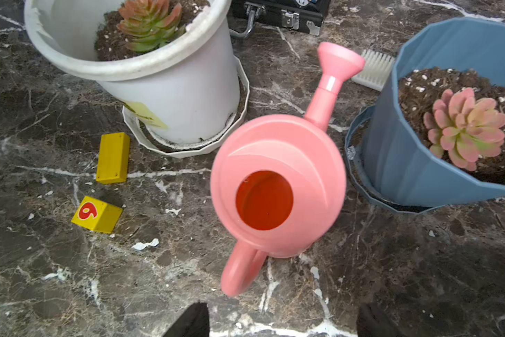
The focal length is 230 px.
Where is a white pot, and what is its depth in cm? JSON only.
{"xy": [184, 103], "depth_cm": 22.3}
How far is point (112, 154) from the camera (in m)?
0.286
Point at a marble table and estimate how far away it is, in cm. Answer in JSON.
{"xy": [489, 289], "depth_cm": 24.3}
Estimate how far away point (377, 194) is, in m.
0.269
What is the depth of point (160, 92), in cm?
19.8
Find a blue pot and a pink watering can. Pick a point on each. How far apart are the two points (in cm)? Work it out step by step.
Blue pot: pixel (400, 160), depth ≈ 18.3 cm
Pink watering can: pixel (277, 167), depth ≈ 15.2 cm
Offset across the image ≈ 9.6 cm
Depth offset = 18.3 − 15.2 = 3.1 cm
Total distance = √(offset across the image² + depth offset²) = √(9.6² + 3.1²) = 10.1 cm
